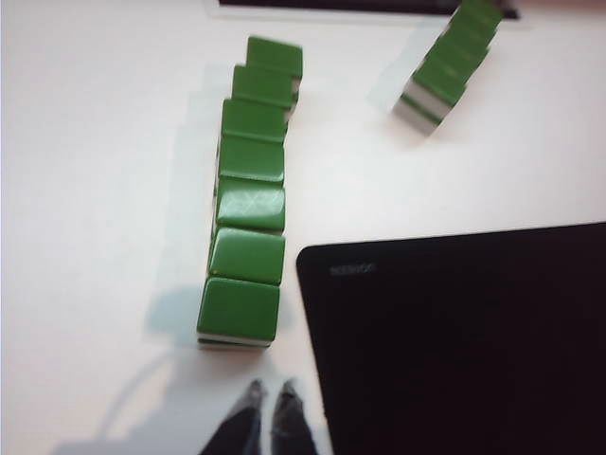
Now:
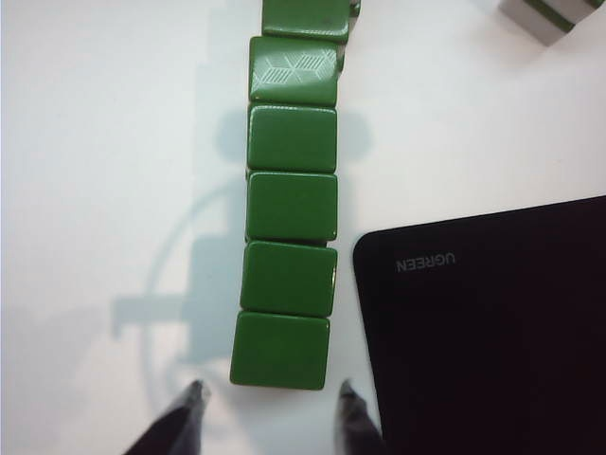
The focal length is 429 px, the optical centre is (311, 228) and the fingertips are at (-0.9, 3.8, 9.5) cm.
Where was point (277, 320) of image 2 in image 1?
[239, 285]
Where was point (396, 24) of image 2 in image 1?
[323, 112]
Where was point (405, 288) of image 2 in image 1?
[338, 288]
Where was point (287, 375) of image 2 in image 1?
[245, 327]
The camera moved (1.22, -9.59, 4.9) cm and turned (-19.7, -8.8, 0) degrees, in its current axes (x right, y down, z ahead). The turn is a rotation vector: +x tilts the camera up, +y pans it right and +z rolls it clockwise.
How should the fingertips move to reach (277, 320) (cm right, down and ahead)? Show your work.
In image 1: (239, 285)
Lens distortion: small
Corrected for the turn = (239, 285) rotated by (19.7, 8.8, 0) degrees = (306, 136)
Parallax in y = 136 - 320 = -184 px
Pixels from centre = 136 - 228 = -92 px
Depth = (focal length × move down - pixels from centre × move ahead) / parallax = (429 × (-9.59) - (-92) × 4.9) / (-184) = (-4114.11 - (-450.8)) / (-184) = -3663.31 / (-184) = 19.9 cm
Right of the camera = (x - centre x) × depth / focal length = (277 - 311) × 19.9 / 429 = -1.6 cm
Down from the camera = (y - centre y) × depth / focal length = (320 - 228) × 19.9 / 429 = 4.3 cm
Offset = (right, down, depth) - fingertips = (-1.6, 4.3, 19.9) - (-0.9, 3.8, 9.5) = (-0.7, 0.5, 10.4) cm
If I closed now, would that point be between the fingertips? no
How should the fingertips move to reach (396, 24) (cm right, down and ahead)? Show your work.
In image 1: (323, 112)
Lens distortion: small
Corrected for the turn = (323, 112) rotated by (19.7, 8.8, 0) degrees = (399, -75)
Parallax in y = -75 - 24 = -99 px
Pixels from centre = -75 - 228 = -303 px
Depth = (focal length × move down - pixels from centre × move ahead) / parallax = (429 × (-9.59) - (-303) × 4.9) / (-99) = (-4114.11 - (-1484.7)) / (-99) = -2629.41 / (-99) = 26.6 cm
Right of the camera = (x - centre x) × depth / focal length = (396 - 311) × 26.6 / 429 = 5.3 cm
Down from the camera = (y - centre y) × depth / focal length = (24 - 228) × 26.6 / 429 = -12.6 cm
Offset = (right, down, depth) - fingertips = (5.3, -12.6, 26.6) - (-0.9, 3.8, 9.5) = (6.2, -16.4, 17.1) cm
If I closed now, would that point be between the fingertips? no
